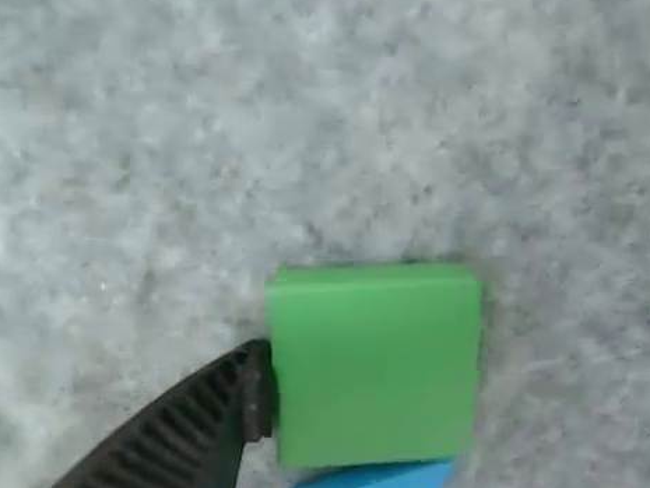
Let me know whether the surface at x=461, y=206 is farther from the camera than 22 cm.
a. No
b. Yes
a.
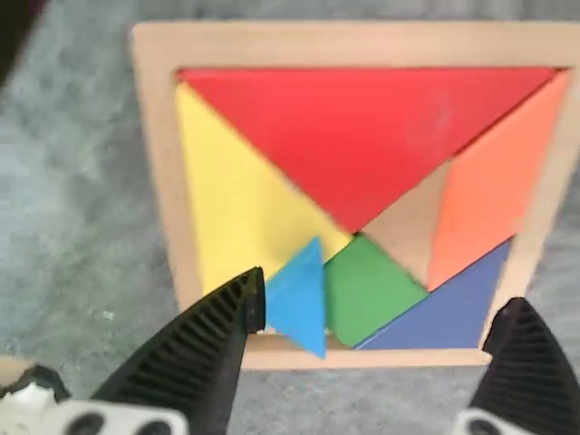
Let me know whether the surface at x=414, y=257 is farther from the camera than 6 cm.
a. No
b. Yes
b.
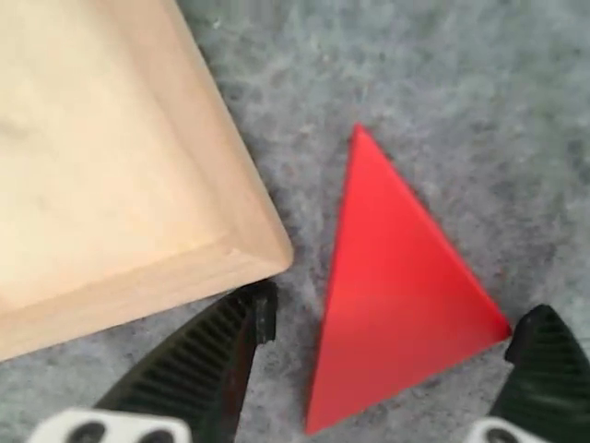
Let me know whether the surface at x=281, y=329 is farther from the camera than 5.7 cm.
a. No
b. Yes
b.
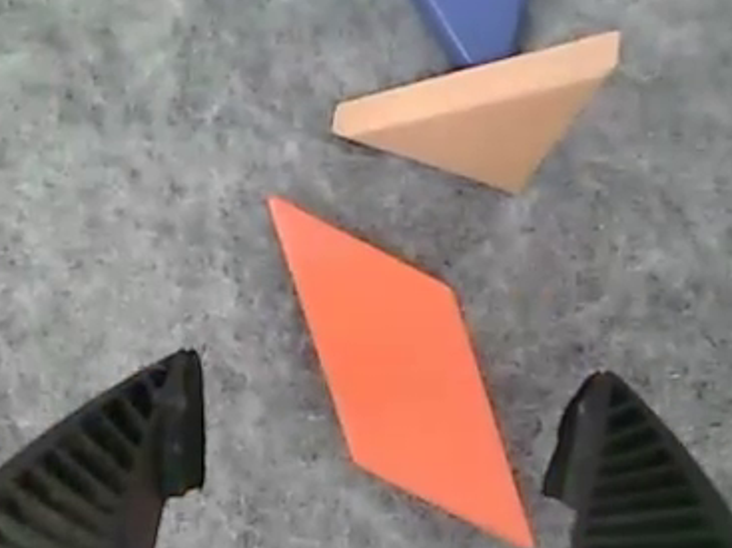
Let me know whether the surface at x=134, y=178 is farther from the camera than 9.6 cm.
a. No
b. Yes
b.
